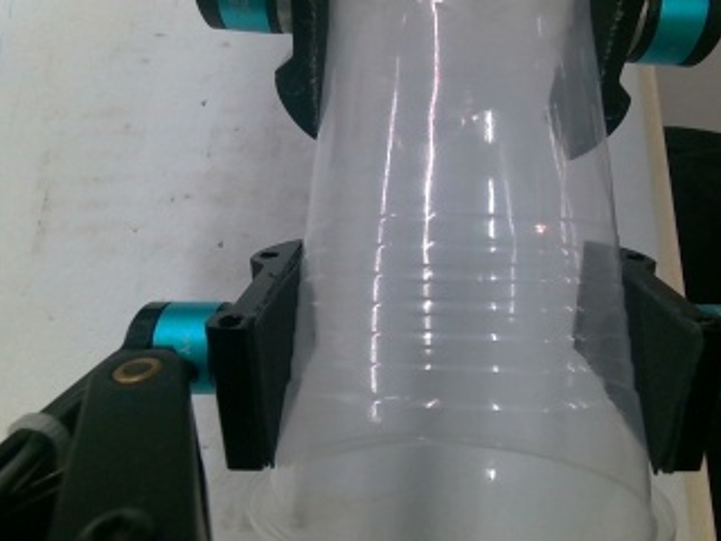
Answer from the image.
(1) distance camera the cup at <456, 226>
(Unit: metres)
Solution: Estimated at 0.076m.
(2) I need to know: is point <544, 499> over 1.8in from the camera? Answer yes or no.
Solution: yes
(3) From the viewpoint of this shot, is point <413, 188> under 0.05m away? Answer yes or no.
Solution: no
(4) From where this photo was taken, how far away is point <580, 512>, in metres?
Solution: That's 0.072m.
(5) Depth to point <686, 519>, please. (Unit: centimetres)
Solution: 16.8cm, roughly.
